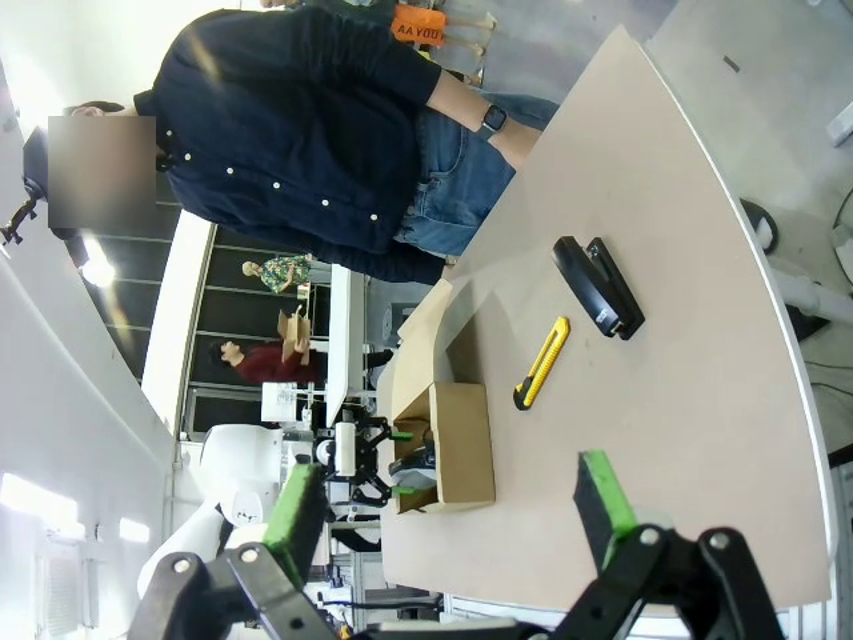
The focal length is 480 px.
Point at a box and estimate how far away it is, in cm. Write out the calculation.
Location: (451, 410)
Endpoints: (439, 382), (446, 510)
Size in the image = √((446 − 439)² + (510 − 382)²) = 128 px
True size ≈ 18.8 cm
Distance from the camera = focal length × true size / size in the image = 480 × 18.8 / 128 = 70.5 cm
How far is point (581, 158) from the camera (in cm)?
52.8
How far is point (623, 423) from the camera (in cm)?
43.5
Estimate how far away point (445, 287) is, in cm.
82.3
